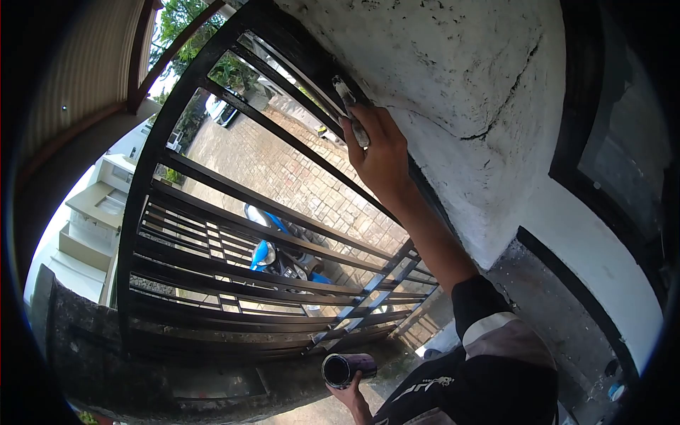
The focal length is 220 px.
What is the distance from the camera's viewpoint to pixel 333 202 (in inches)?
115.30

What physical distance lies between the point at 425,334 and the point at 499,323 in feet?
6.217

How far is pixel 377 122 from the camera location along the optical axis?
23.9cm

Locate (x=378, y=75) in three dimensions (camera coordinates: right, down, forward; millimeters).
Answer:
(49, -213, 274)

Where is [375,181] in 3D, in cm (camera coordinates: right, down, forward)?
(3.8, -4.6, 27.5)

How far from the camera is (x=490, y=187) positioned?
1.173 ft

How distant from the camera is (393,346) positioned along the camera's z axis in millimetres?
1805

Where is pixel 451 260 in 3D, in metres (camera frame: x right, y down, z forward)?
(0.170, 0.070, 0.317)

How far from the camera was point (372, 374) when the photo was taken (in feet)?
1.635

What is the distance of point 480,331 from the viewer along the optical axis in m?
0.212

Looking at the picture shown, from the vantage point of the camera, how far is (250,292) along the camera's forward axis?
6.213ft

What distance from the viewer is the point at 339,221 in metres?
2.756

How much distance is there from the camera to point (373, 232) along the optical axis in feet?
8.026

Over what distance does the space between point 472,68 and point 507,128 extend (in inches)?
6.63
